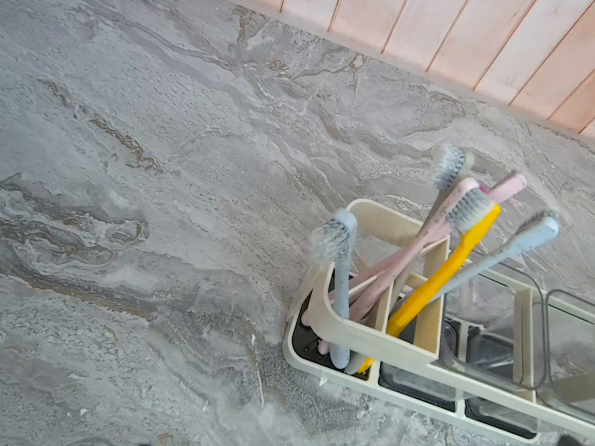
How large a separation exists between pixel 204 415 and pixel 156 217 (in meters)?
0.145

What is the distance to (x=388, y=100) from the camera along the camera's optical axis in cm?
45.6

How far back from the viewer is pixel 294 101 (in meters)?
0.422

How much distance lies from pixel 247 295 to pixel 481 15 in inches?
16.13

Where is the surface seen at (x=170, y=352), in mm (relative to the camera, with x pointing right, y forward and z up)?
(-86, 290, -85)

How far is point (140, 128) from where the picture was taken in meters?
0.366

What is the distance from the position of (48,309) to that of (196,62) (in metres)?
0.247

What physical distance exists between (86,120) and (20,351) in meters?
0.175

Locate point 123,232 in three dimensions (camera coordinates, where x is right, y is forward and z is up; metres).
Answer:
(-0.128, 0.322, -0.007)

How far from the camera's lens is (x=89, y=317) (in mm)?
290

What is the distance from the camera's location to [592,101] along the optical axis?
1.679 ft

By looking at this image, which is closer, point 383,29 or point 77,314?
point 77,314

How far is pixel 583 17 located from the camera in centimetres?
43.1

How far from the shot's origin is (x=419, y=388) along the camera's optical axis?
0.291 meters

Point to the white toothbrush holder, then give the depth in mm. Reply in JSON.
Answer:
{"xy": [362, 332], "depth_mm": 205}

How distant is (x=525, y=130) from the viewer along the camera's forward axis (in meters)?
0.498

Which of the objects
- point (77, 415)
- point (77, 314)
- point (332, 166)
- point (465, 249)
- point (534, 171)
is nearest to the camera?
point (465, 249)
